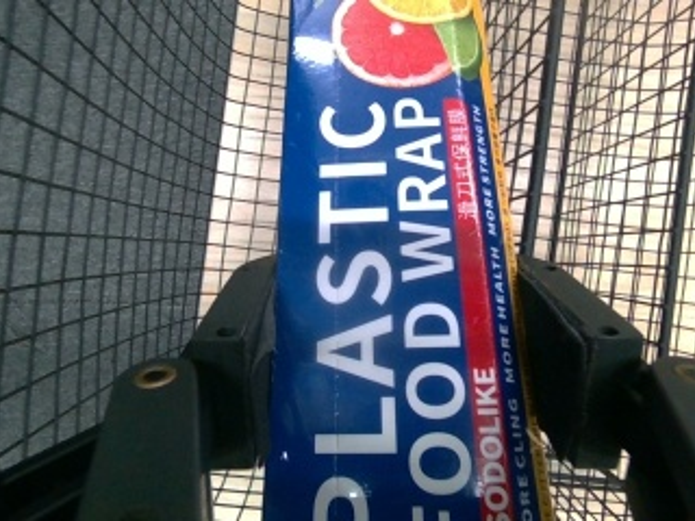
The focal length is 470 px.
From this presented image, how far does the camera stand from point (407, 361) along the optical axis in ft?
0.261

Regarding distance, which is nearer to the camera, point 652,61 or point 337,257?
point 337,257

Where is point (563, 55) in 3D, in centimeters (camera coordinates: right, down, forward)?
(13.7, -13.0, 29.6)

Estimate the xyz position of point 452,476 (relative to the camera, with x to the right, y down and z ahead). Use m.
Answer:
(0.017, 0.034, 0.075)

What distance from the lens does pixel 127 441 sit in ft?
0.181

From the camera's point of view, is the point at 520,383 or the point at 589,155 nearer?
the point at 520,383

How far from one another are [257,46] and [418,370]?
271mm

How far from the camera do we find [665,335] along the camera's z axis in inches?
6.04

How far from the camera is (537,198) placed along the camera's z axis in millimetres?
129

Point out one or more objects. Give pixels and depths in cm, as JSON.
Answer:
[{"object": "wrap box", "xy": [398, 283], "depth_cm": 8.4}]

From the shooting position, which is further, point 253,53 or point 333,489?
point 253,53

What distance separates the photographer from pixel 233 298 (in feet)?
0.269

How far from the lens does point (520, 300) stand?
85mm

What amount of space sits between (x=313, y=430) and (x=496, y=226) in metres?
0.049

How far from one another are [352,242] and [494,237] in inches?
1.02

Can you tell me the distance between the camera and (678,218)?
0.154m

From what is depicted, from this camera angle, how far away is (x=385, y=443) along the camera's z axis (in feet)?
0.250
